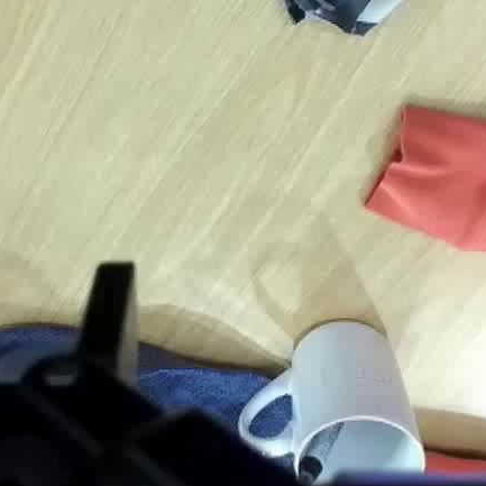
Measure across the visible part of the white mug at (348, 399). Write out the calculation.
Real size: about 12.4 cm
Edges: (241, 413), (407, 392)
Size in the image = sqrt((407 - 241)^2 + (413 - 392)^2) = 167 px
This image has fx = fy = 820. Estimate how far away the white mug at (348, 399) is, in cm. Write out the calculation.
Distance = focal length * real size / size in the image = 820 * 12.4 / 167 = 60.9 cm
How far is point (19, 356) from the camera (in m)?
0.67
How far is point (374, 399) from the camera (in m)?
0.58
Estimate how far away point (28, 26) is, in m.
0.57
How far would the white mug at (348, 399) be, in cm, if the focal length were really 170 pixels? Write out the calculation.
Distance = focal length * real size / size in the image = 170 * 12.4 / 167 = 12.6 cm
